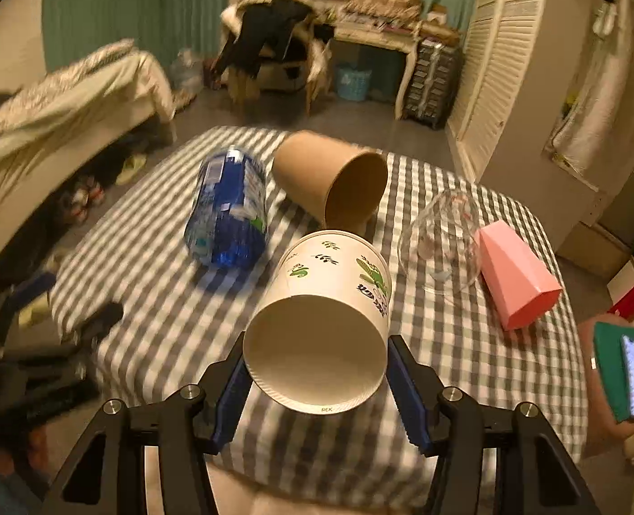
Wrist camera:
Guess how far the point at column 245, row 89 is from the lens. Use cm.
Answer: It's 154.8cm away.
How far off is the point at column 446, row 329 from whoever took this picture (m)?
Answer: Its depth is about 0.207m.
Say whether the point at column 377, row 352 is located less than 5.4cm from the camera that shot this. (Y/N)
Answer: N
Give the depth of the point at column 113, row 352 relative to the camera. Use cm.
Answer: It's 16.9cm away.
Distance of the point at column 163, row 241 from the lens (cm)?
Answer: 24.8cm, roughly.
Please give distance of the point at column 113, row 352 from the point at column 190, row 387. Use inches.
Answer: Around 6.3in.
